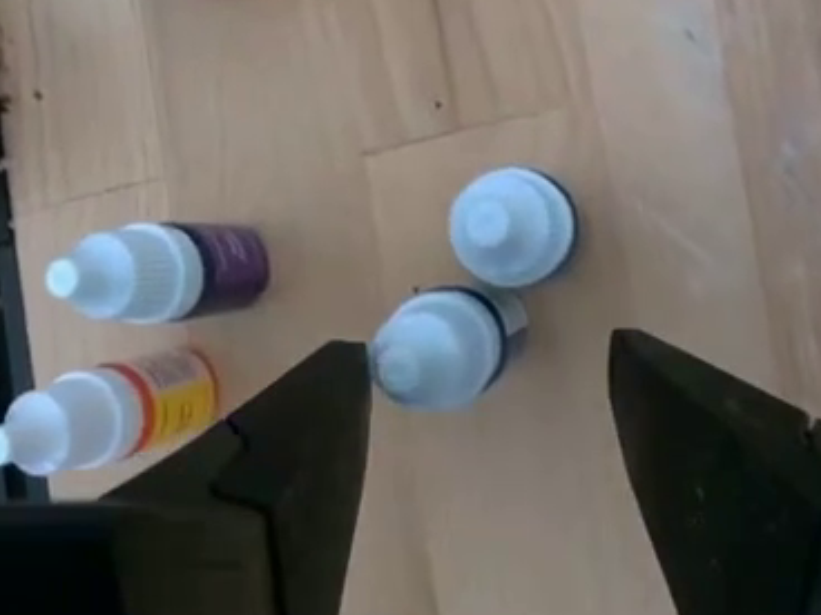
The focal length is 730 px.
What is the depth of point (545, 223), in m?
0.098
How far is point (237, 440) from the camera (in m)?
0.070
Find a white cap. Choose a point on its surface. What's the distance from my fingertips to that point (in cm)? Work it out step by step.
Where the fingertips would meet: pixel (493, 356), depth ~ 10.9 cm
White cap: pixel (512, 215), depth ~ 9.5 cm
Ahead = object depth - fingertip depth = 9.5 - 10.9 = -1.4 cm
Right of the fingertips ~ 0.1 cm
Down from the fingertips ~ -2.1 cm
Total distance = sqrt(ahead**2 + right**2 + down**2) = sqrt((-1.4)**2 + 0.1**2 + (-2.1)**2) = 2.5 cm
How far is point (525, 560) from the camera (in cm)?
13.6
